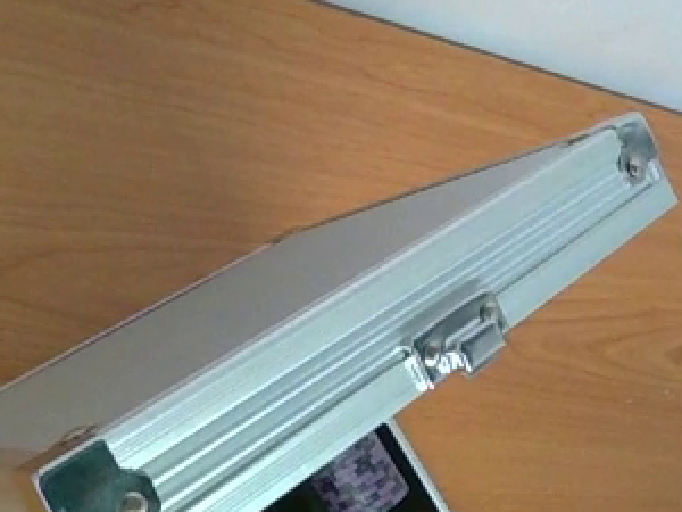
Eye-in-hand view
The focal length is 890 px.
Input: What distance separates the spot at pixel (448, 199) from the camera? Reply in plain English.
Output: Its depth is about 25.5 cm.
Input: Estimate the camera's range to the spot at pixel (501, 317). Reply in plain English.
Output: It's about 21.6 cm away.
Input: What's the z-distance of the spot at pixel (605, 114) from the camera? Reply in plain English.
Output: Approximately 64.5 cm.
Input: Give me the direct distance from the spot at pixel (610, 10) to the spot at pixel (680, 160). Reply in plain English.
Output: 15.3 cm
